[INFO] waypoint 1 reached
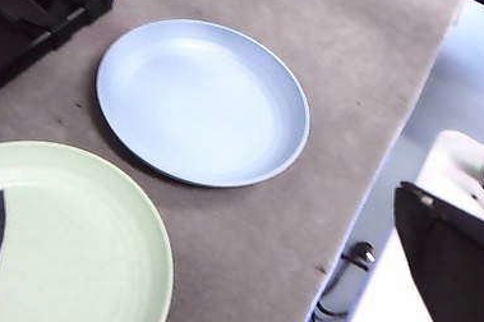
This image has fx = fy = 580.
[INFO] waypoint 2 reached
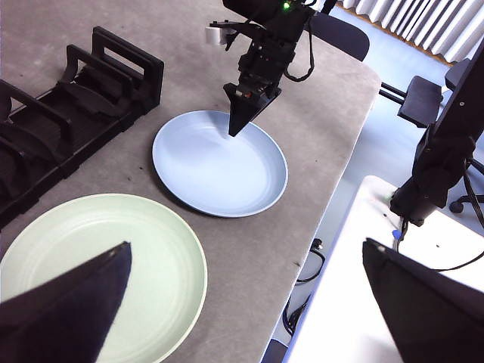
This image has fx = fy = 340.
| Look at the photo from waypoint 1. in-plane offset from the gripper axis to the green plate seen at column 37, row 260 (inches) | left: 4.6 / down: 7.3 |
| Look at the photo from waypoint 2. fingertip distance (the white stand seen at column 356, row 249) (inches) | 15.6 |
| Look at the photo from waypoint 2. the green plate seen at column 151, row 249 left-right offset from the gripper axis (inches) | left: 4.4 |
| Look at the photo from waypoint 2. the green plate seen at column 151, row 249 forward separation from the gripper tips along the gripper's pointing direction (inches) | 9.2 |
